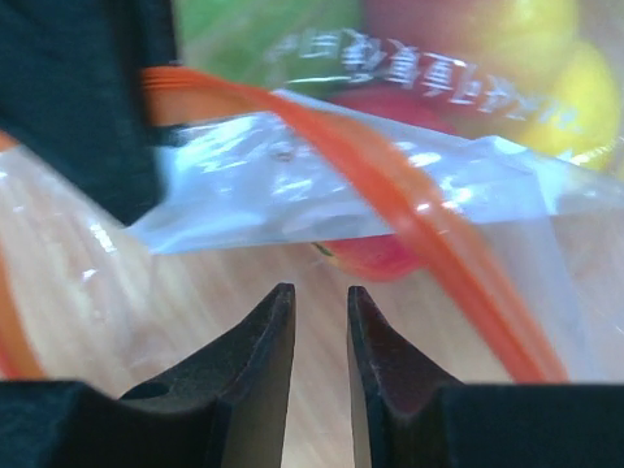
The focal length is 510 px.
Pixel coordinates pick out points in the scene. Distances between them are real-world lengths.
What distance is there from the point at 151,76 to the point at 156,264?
173mm

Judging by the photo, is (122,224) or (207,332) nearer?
(122,224)

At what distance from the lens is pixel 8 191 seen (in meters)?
0.244

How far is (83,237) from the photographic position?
249 mm

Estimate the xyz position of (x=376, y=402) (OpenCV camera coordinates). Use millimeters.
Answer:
(9, 24, 71)

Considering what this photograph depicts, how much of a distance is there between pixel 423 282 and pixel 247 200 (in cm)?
17.6

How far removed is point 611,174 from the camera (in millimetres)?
266

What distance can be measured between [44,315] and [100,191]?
0.174 meters

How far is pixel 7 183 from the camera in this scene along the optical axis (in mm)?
244

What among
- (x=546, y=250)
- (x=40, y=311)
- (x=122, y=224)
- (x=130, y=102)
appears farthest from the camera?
(x=546, y=250)

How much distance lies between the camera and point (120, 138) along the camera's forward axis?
9.3 centimetres

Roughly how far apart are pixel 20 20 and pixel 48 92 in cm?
1.3

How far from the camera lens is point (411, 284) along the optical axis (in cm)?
26.5

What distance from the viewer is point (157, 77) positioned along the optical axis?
9.2 centimetres

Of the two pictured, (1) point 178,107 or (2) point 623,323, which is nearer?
(1) point 178,107

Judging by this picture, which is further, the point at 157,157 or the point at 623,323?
the point at 623,323

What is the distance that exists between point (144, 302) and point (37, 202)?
0.226ft

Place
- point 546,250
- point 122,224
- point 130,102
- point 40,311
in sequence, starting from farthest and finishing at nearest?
1. point 546,250
2. point 40,311
3. point 122,224
4. point 130,102

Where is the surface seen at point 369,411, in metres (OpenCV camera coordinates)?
(0.009, 0.026, 0.074)

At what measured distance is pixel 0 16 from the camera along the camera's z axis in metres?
0.084

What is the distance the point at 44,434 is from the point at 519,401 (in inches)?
1.22

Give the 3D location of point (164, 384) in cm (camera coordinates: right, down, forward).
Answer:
(-2.3, 2.3, 8.0)

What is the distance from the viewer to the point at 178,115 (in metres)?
0.097
